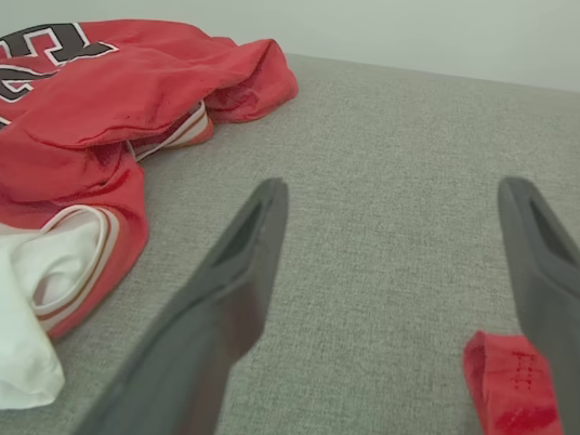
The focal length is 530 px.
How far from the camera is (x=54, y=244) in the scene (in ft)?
0.75

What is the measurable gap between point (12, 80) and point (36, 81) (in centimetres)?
1.4

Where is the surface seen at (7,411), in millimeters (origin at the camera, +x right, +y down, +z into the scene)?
(-103, 72, 217)

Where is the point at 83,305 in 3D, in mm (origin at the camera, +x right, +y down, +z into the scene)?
(-82, 36, 234)

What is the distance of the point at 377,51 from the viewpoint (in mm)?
637

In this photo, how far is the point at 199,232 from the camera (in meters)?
0.28

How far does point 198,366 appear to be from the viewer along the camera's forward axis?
75mm

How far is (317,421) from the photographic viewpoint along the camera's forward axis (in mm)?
202

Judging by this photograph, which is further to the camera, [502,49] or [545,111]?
[502,49]

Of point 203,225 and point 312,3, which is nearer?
point 203,225

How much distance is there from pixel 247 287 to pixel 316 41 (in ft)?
2.01

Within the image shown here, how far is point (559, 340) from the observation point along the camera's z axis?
7.2cm

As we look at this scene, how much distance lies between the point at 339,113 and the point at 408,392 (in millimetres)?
226

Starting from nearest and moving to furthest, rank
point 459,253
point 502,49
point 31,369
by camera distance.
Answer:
point 31,369 → point 459,253 → point 502,49

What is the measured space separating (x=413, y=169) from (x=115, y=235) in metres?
0.17

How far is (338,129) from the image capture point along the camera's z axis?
0.35 meters

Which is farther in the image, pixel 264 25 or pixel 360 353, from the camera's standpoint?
pixel 264 25

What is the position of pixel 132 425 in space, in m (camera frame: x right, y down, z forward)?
(-0.018, 0.025, 0.068)

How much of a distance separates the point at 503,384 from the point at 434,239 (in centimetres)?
9.4

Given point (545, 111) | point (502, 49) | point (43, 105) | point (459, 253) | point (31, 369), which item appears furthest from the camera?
point (502, 49)

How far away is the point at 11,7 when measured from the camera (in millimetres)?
743

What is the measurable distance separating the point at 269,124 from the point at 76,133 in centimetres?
12.4

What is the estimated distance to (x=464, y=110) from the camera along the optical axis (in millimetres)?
383
